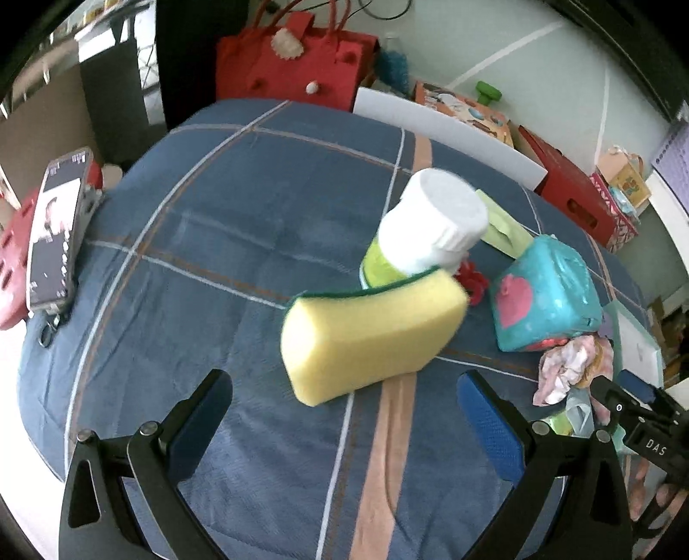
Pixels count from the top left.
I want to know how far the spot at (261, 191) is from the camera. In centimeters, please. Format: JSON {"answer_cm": 22.8}
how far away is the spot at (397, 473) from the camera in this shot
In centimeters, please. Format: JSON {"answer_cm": 14.3}
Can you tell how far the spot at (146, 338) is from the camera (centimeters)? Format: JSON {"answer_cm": 14.8}
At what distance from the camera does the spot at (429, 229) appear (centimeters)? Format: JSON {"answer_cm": 12.6}
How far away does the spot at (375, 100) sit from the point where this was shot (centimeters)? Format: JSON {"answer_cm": 37.0}
